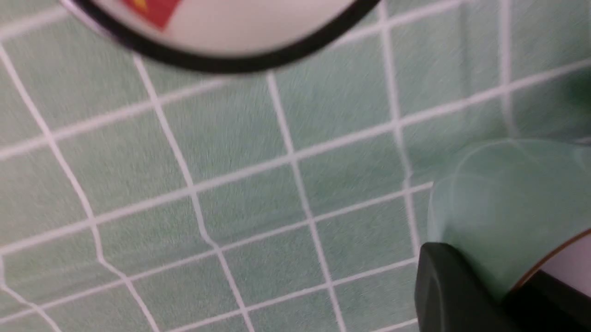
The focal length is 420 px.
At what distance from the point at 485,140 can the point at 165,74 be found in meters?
0.131

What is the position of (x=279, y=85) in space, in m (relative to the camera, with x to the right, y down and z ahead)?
(-0.007, -0.033, 0.162)

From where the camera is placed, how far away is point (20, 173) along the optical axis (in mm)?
173

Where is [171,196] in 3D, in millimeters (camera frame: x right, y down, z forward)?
(-55, 11, 182)

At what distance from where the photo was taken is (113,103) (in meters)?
0.161

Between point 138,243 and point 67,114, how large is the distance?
0.065 meters

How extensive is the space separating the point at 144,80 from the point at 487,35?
0.131 m

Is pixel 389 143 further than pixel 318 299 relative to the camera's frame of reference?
No

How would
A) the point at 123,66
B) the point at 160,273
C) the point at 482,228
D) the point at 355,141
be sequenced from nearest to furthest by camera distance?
the point at 482,228, the point at 123,66, the point at 355,141, the point at 160,273

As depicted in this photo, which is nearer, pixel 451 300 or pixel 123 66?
pixel 451 300

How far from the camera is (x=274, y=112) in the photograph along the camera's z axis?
0.168 metres

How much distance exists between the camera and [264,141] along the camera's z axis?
17.3cm

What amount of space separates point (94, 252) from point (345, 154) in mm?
123

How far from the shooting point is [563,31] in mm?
160

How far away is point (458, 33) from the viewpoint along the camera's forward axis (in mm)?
158

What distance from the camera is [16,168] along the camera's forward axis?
0.562ft

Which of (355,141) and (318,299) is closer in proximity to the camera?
(355,141)

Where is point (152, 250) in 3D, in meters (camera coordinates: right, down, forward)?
(-0.067, 0.037, 0.194)

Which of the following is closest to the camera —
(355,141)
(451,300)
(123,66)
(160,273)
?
(451,300)

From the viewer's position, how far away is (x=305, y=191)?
0.609 feet

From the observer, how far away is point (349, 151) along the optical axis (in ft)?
0.584

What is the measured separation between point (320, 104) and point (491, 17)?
0.071m

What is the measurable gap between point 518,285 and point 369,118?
9.3 centimetres
